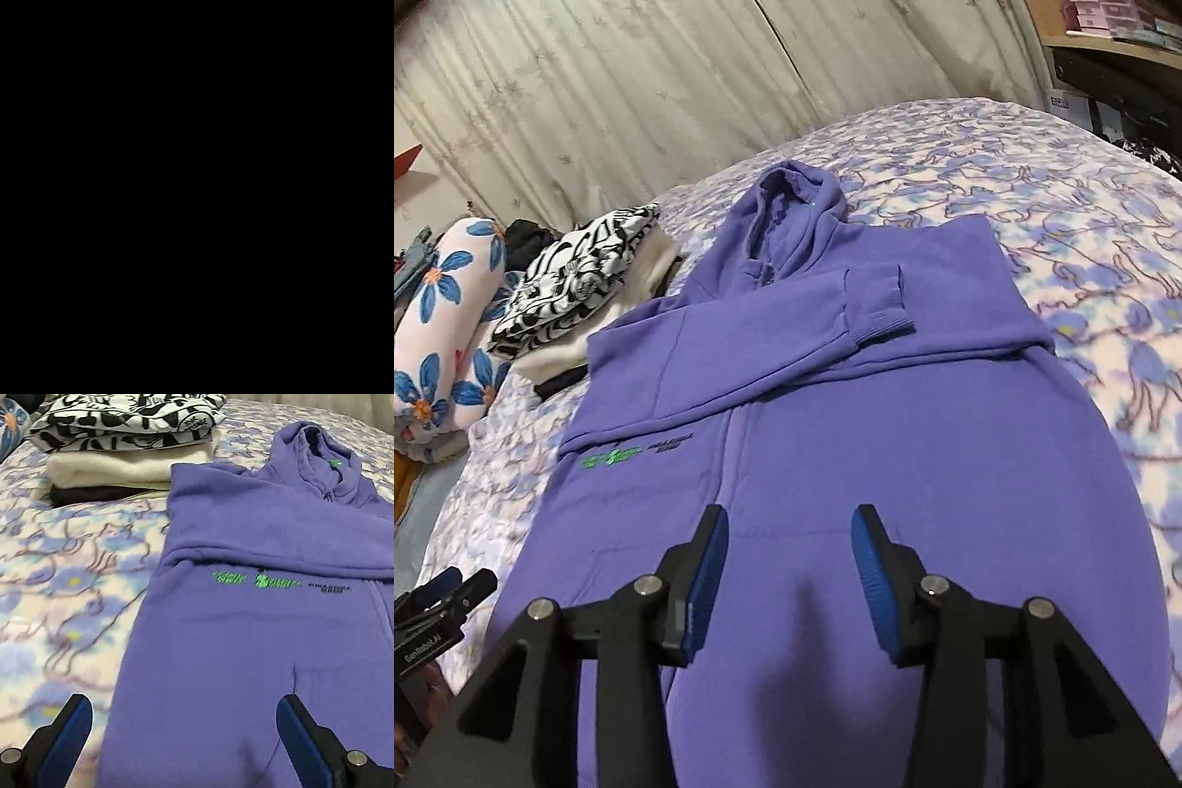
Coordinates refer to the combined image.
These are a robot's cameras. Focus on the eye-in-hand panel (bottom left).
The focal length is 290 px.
What's the camera's distance to the purple hoodie seen at x=299, y=643? [centimeters] Roughly is fine. Tell me briefly. Maybe 22 centimeters.
How long would a straight line from point x=303, y=440 to the purple hoodie seen at x=299, y=643 be? [centimeters] Roughly is fine. Answer in a sentence. I'd say 49 centimeters.
What's the as-the-crow-flies distance from point x=215, y=740 to point x=154, y=431? [centimeters] Roughly is fine. Answer in a sentence. The distance is about 39 centimeters.
How far off is point x=215, y=740 from whoever took this picture? [centimeters] Roughly is fine. Tell me briefly. 16 centimeters or so.
Find how much deeper point x=154, y=431 is than point x=317, y=570 in this image. [centimeters] Roughly is fine. Answer in a sentence. Depth difference is 8 centimeters.
Distance from camera: which is greater, point x=273, y=453 or point x=325, y=696? Answer in a sentence. Point x=273, y=453 is further away.
What's the camera's distance to point x=260, y=465? [centimeters] Roughly is fine. Tell me briefly. 51 centimeters or so.
